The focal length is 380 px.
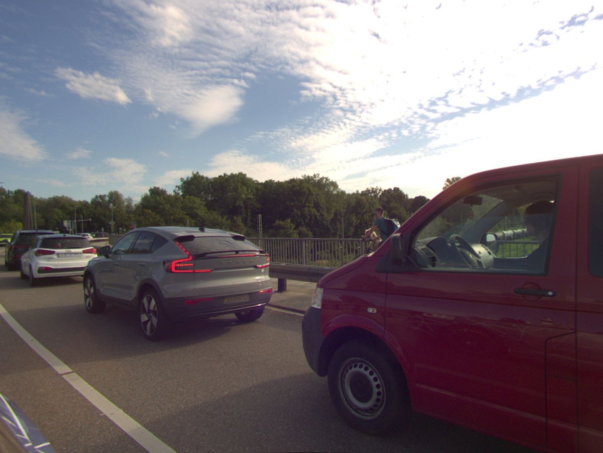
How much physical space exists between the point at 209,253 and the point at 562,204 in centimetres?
409

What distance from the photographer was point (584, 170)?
2.04 meters

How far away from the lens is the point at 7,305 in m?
8.12

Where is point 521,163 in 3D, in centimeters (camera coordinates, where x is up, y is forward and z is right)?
(37, 224, 133)

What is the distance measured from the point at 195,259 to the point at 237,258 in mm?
584

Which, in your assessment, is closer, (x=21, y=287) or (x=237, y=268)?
(x=237, y=268)

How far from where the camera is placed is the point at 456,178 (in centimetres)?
250

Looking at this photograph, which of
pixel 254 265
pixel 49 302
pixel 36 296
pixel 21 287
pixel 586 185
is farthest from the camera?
pixel 21 287

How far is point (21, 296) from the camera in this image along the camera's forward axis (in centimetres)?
944

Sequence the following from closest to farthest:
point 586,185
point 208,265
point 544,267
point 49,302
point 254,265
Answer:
point 586,185, point 544,267, point 208,265, point 254,265, point 49,302

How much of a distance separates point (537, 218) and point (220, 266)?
12.6ft

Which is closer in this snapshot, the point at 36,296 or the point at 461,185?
the point at 461,185

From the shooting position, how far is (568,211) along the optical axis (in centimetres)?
208

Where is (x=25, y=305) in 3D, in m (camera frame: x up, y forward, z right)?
(-1.63, 8.16, -5.89)

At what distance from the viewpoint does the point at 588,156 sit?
79.7 inches

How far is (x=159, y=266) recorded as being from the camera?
16.9 feet

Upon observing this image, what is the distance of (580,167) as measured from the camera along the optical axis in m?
2.02

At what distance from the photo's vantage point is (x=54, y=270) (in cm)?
1088

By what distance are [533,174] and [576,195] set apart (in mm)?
257

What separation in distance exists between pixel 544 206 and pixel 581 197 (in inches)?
14.5

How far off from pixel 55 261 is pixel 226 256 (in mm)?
8429

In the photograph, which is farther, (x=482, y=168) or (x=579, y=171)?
(x=482, y=168)

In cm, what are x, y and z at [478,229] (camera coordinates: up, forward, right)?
(-3, 371, 176)
